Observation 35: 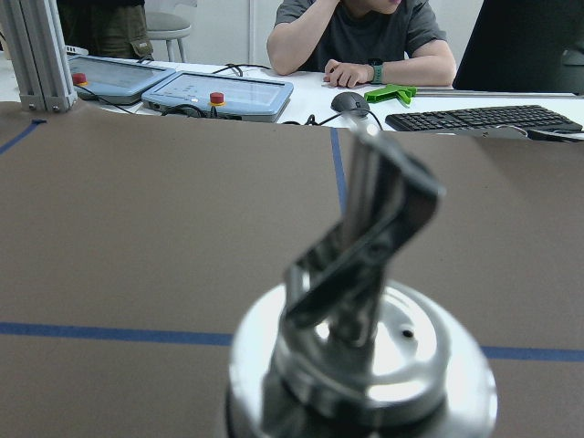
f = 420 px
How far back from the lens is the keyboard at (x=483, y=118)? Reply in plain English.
The camera depth at the keyboard at (x=483, y=118) is 94.3 cm.
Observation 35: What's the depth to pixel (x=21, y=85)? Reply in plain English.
Along the camera's viewing axis, pixel (x=21, y=85) is 56.3 cm out.
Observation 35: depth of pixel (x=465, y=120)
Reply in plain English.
The camera depth at pixel (x=465, y=120) is 93.0 cm.
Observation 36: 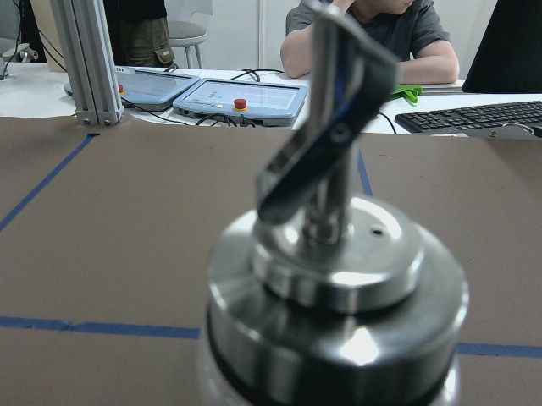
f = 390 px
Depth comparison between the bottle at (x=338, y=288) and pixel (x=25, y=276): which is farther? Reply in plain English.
From the camera's viewpoint, the farther of the bottle at (x=338, y=288) and pixel (x=25, y=276) is pixel (x=25, y=276).
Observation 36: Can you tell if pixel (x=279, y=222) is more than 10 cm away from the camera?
Yes.
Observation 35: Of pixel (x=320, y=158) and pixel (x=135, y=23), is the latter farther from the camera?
Yes.
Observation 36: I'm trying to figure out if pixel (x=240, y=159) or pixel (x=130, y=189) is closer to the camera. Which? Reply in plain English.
Weighing pixel (x=240, y=159) against pixel (x=130, y=189) for camera distance, the nearer is pixel (x=130, y=189).
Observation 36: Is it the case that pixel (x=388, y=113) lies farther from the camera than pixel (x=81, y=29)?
Yes.
